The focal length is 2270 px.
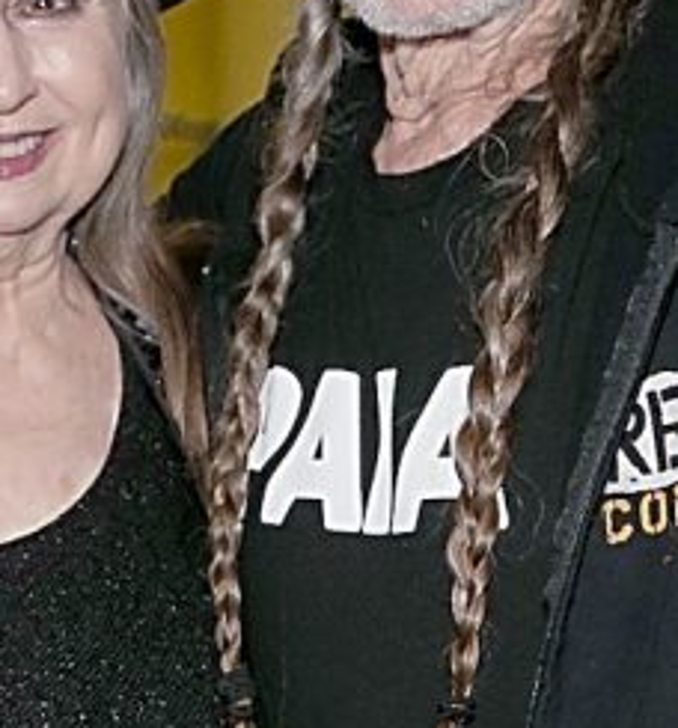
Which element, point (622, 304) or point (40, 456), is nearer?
point (622, 304)

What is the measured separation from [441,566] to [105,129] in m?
0.48

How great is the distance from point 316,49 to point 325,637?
1.66 ft

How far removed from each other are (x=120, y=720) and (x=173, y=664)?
2.5 inches

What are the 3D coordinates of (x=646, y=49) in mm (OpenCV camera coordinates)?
(220, -225, 1615)

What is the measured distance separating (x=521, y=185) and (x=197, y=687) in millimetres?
491

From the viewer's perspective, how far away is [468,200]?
5.47ft

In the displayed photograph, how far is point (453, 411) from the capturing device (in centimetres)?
161

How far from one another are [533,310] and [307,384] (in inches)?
8.2

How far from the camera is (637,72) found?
5.27 feet

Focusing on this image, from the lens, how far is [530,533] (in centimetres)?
156

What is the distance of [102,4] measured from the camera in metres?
1.83

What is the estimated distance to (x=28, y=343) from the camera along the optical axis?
190 cm

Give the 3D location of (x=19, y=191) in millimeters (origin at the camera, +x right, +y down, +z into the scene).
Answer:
(-251, -135, 1772)

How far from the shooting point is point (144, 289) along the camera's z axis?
1.95 m

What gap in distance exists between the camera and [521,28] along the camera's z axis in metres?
1.71

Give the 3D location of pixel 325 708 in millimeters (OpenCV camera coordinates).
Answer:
(-10, 252, 1669)

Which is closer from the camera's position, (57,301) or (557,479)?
(557,479)

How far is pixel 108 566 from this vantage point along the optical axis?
1793 millimetres

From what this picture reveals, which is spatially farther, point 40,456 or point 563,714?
point 40,456

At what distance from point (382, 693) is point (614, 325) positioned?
0.32m
